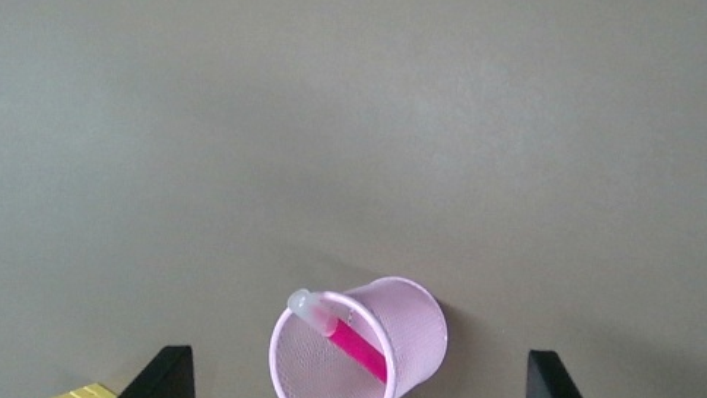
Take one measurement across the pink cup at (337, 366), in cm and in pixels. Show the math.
Actual span ≈ 12.9 cm
Endpoints: (278, 395), (443, 315)
Span in the image = √((443 − 278)² + (395 − 315)²) = 183 px
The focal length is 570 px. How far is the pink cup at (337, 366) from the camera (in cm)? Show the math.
Distance from the camera = focal length × actual span ÷ span in the image = 570 × 12.9 ÷ 183 = 40.2 cm
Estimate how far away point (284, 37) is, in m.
0.491
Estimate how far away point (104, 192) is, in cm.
58.1
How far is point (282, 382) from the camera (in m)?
0.372
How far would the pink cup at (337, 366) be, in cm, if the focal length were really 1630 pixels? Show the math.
Distance from the camera = focal length × actual span ÷ span in the image = 1630 × 12.9 ÷ 183 = 114.9 cm
